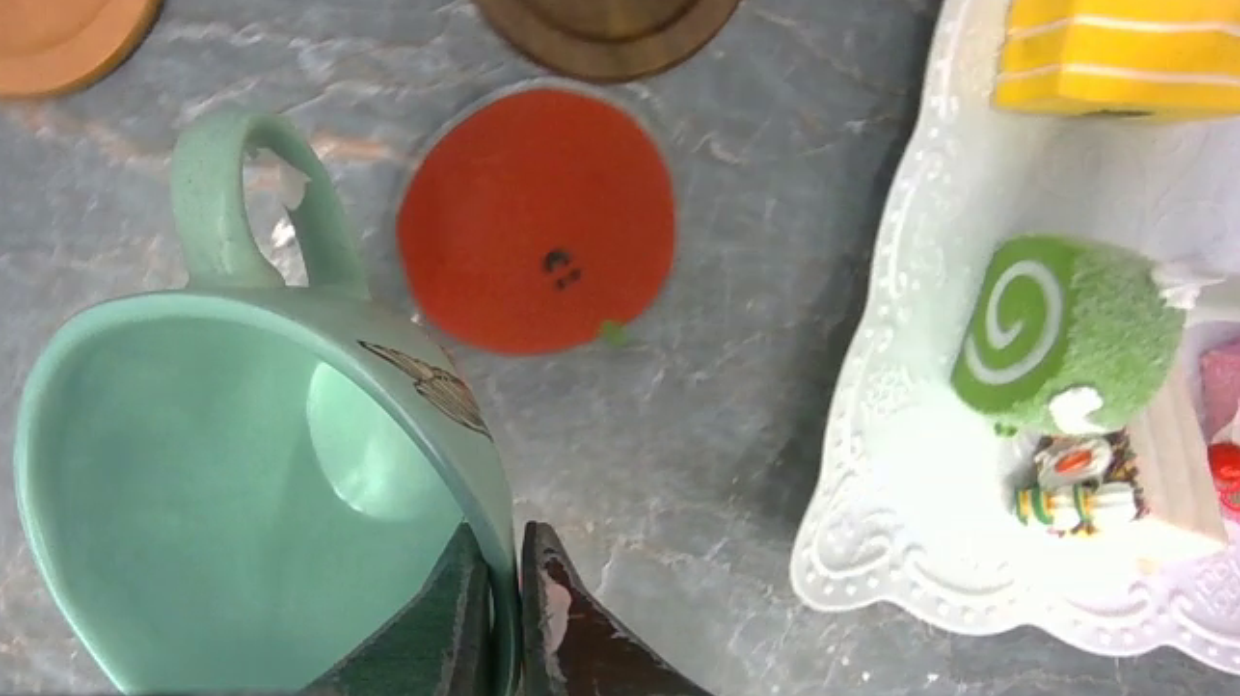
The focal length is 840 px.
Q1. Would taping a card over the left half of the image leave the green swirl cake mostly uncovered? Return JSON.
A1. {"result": "yes"}

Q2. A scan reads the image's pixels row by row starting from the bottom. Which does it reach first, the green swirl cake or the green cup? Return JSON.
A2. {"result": "the green cup"}

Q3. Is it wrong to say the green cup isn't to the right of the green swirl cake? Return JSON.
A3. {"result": "no"}

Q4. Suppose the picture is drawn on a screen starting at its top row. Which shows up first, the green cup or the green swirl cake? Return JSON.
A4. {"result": "the green swirl cake"}

